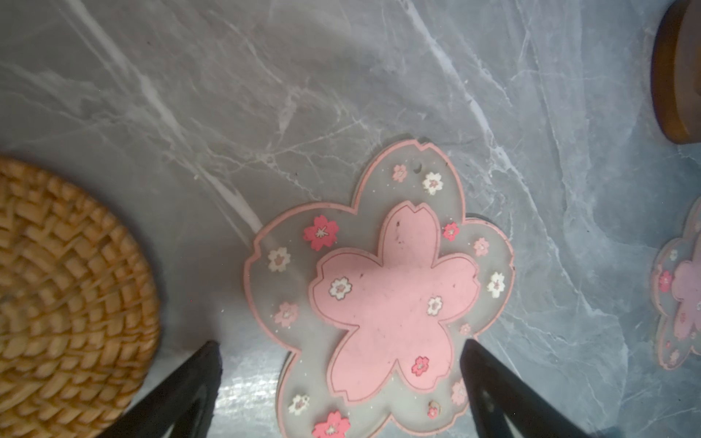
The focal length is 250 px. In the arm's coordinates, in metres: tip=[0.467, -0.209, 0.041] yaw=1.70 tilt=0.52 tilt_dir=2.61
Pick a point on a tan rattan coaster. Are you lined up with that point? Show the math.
Tan rattan coaster: pixel (79, 300)
Spot straight below the gripper: (322, 324)
Error right in the image ≈ -0.086 m
Error up in the image ≈ 0.025 m
Image right, in the arm's axes = (cos(yaw), sin(yaw)) = (cos(1.70), sin(1.70)) = (-0.129, 0.992)
Image up, in the arm's axes = (-sin(yaw), cos(yaw)) = (-0.992, -0.129)
Move = error right × image right + error up × image up = -0.086 × (-0.129, 0.992) + 0.025 × (-0.992, -0.129) = (-0.014, -0.089) m
Goal = tip + move = (0.467, -0.209) + (-0.014, -0.089) = (0.453, -0.298) m
Distance to move = √((-0.014)² + (-0.089)²) = 0.090 m
Lined up (within 0.02 m)? 0.090 ≥ 0.02, so no
